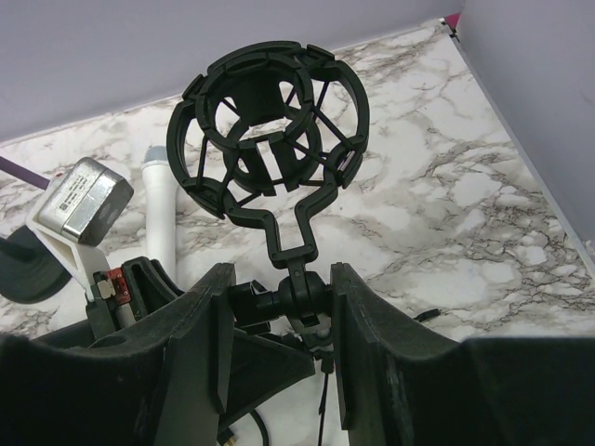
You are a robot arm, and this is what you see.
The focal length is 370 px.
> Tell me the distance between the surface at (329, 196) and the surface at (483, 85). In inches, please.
18.5 inches.
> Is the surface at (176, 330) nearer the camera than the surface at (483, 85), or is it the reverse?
The surface at (176, 330).
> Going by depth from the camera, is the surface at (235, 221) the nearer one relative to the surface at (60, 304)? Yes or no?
Yes.
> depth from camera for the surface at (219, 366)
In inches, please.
4.6 inches.
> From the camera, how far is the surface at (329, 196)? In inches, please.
5.9 inches.
